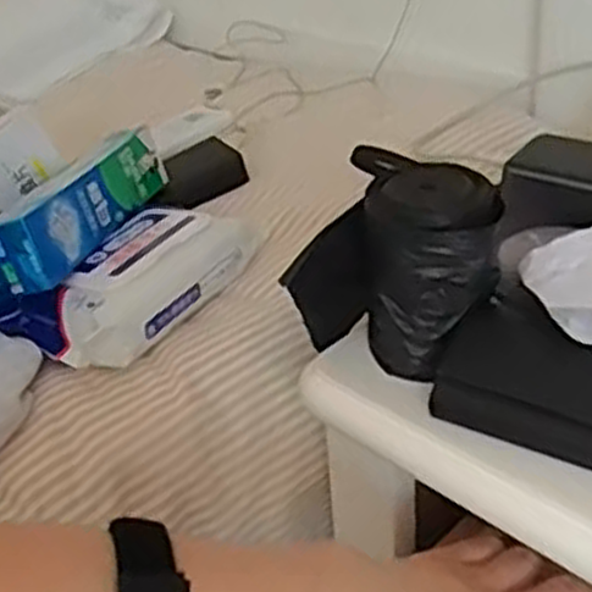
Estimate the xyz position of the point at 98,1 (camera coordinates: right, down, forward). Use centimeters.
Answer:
(-21.7, -32.3, 98.6)

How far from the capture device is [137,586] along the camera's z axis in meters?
0.293

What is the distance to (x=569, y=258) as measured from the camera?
0.428 metres

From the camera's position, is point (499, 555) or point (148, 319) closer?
point (499, 555)

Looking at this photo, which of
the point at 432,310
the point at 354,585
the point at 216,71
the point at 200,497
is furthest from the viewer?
the point at 216,71

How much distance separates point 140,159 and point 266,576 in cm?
38.1

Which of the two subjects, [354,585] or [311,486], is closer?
[354,585]

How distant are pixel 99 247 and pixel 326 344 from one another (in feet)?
0.572

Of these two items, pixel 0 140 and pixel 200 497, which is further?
pixel 0 140

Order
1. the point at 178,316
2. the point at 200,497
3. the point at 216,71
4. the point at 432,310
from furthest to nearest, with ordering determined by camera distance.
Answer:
the point at 216,71
the point at 178,316
the point at 200,497
the point at 432,310

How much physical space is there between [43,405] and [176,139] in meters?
0.322

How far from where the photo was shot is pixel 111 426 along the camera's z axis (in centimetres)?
48.8

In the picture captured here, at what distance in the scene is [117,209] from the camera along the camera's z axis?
23.47 inches

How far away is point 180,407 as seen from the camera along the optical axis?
500mm

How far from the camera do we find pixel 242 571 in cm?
32.4

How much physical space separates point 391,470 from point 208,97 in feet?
1.543

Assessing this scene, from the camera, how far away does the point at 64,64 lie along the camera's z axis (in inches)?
37.47

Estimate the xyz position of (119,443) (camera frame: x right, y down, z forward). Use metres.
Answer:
(-0.094, 0.078, 0.484)

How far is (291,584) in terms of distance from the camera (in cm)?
32.8

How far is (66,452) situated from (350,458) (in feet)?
0.487

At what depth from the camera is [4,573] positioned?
27.9 cm

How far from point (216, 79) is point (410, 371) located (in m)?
0.503

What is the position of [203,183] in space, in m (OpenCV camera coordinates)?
(-0.070, -0.084, 0.683)
